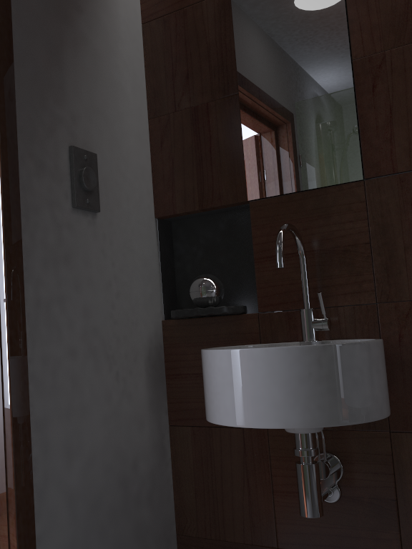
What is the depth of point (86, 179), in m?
1.668
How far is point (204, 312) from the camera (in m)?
1.847
